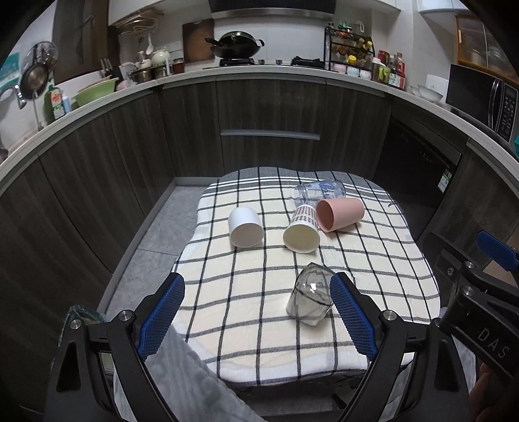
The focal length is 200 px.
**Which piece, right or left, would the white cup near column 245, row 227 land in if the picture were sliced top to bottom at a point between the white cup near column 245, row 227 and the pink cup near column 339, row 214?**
left

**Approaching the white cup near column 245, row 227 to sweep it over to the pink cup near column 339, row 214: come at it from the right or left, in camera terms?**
left

